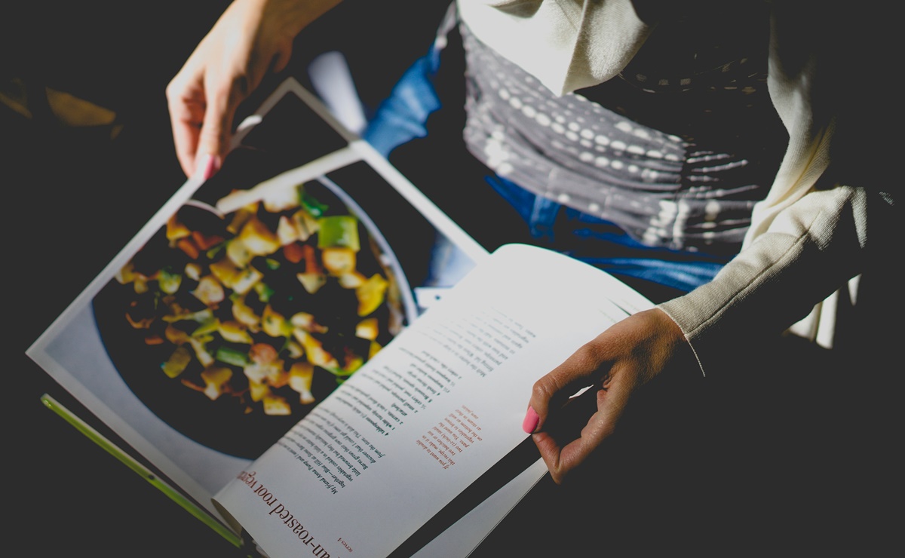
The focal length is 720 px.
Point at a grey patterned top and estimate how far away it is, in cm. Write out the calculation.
Position in the image: (642, 134)
Opposite edges: (467, 126), (786, 142)
Apparent span = √((786 - 467)² + (142 - 126)²) = 319 px
Actual span ≈ 32.0 cm
Distance = focal length · actual span / apparent span = 720 · 32.0 / 319 = 72.2 cm
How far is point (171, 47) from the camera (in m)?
0.943
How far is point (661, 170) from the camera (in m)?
0.721
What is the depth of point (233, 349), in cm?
75.1
